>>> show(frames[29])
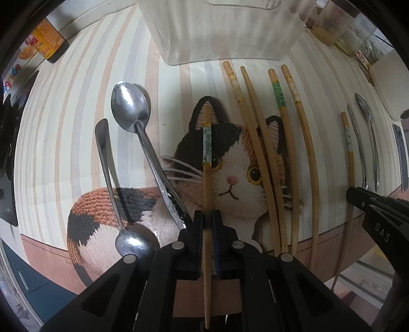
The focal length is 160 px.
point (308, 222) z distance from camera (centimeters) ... 12.9
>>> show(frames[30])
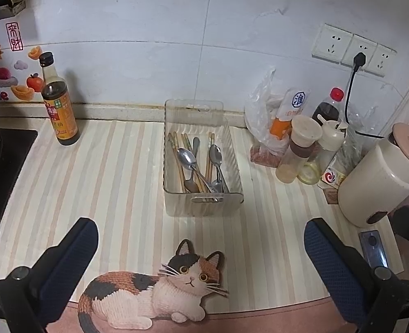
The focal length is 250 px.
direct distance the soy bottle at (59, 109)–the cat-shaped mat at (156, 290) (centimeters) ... 43.5
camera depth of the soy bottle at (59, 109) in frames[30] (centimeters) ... 49.2
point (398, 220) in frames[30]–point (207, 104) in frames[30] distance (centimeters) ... 57.7
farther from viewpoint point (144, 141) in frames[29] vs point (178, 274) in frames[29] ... point (144, 141) in frames[29]
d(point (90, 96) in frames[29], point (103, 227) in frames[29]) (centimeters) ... 15.7
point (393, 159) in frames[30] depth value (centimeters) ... 40.7
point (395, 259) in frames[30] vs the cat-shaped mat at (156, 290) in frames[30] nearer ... cat-shaped mat at (156, 290) in frames[30]
